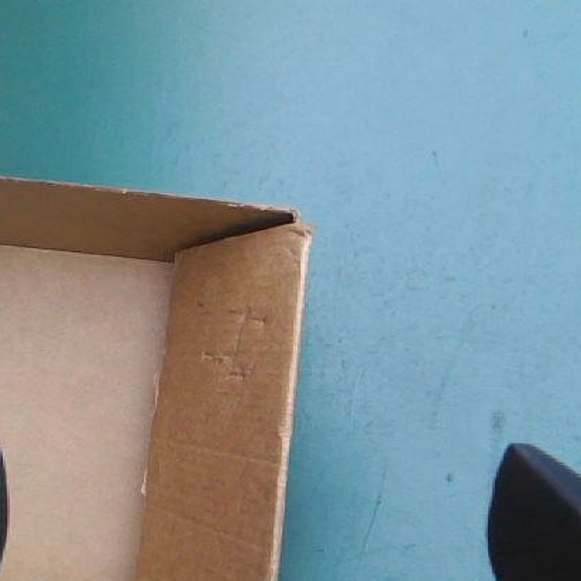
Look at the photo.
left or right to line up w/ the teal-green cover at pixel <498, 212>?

right

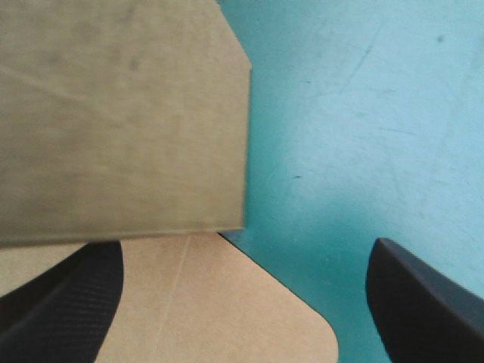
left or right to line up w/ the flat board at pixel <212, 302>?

left

